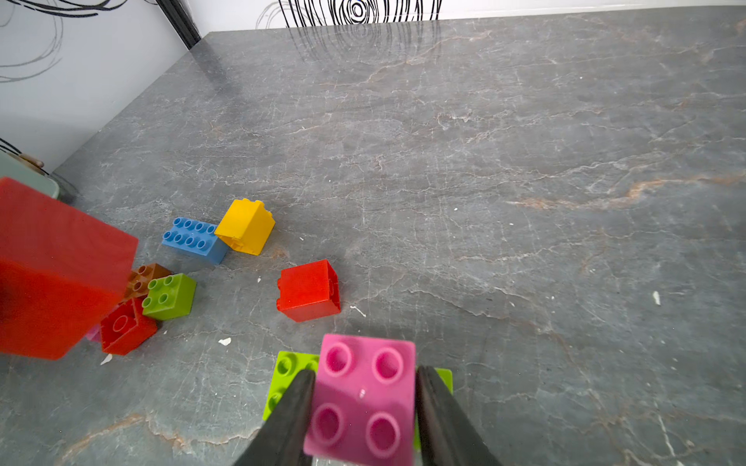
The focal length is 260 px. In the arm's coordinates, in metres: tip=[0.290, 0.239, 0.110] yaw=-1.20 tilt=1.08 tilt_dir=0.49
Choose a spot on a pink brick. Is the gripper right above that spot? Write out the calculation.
Pink brick: at (361, 429)
Spot straight below the gripper: (367, 380)
Offset right in the picture ≈ 0.002 m
Offset up in the picture ≈ -0.014 m
Picture right, in the arm's axes = (cos(yaw), sin(yaw)) = (cos(-1.20), sin(-1.20)) = (0.362, -0.932)
Picture up, in the arm's axes = (-sin(yaw), cos(yaw)) = (0.932, 0.362)
Move = offset right × picture right + offset up × picture up = 0.002 × (0.362, -0.932) + (-0.014) × (0.932, 0.362) = (-0.012, -0.007) m
New position = tip + move = (0.290, 0.239) + (-0.012, -0.007) = (0.278, 0.232) m
Distance to move = √((-0.012)² + (-0.007)²) = 0.014 m
Lined up (within 0.02 m)? 0.014 < 0.02, so yes
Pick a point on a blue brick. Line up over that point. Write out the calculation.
Blue brick: at (190, 237)
Spot straight below the gripper: (367, 380)
Offset right in the picture ≈ -0.194 m
Offset up in the picture ≈ 0.128 m
Picture right, in the arm's axes = (cos(yaw), sin(yaw)) = (cos(-1.20), sin(-1.20)) = (0.362, -0.932)
Picture up, in the arm's axes = (-sin(yaw), cos(yaw)) = (0.932, 0.362)
Move = offset right × picture right + offset up × picture up = -0.194 × (0.362, -0.932) + 0.128 × (0.932, 0.362) = (0.049, 0.227) m
New position = tip + move = (0.290, 0.239) + (0.049, 0.227) = (0.339, 0.466) m
Distance to move = √(0.049² + 0.227²) = 0.232 m
Lined up before the move (within 0.02 m)? 0.232 ≥ 0.02, so no
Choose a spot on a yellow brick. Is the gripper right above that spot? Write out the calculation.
Yellow brick: at (247, 224)
Spot straight below the gripper: (367, 380)
Offset right in the picture ≈ -0.127 m
Offset up in the picture ≈ 0.129 m
Picture right, in the arm's axes = (cos(yaw), sin(yaw)) = (cos(-1.20), sin(-1.20)) = (0.362, -0.932)
Picture up, in the arm's axes = (-sin(yaw), cos(yaw)) = (0.932, 0.362)
Move = offset right × picture right + offset up × picture up = -0.127 × (0.362, -0.932) + 0.129 × (0.932, 0.362) = (0.074, 0.165) m
New position = tip + move = (0.290, 0.239) + (0.074, 0.165) = (0.364, 0.404) m
Distance to move = √(0.074² + 0.165²) = 0.181 m
Lined up (within 0.02 m)? 0.181 ≥ 0.02, so no
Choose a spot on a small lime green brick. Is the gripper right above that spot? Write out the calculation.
Small lime green brick: at (167, 303)
Spot straight below the gripper: (367, 380)
Offset right in the picture ≈ -0.195 m
Offset up in the picture ≈ 0.067 m
Picture right, in the arm's axes = (cos(yaw), sin(yaw)) = (cos(-1.20), sin(-1.20)) = (0.362, -0.932)
Picture up, in the arm's axes = (-sin(yaw), cos(yaw)) = (0.932, 0.362)
Move = offset right × picture right + offset up × picture up = -0.195 × (0.362, -0.932) + 0.067 × (0.932, 0.362) = (-0.008, 0.206) m
New position = tip + move = (0.290, 0.239) + (-0.008, 0.206) = (0.282, 0.445) m
Distance to move = √((-0.008)² + 0.206²) = 0.206 m
Lined up (within 0.02 m)? 0.206 ≥ 0.02, so no
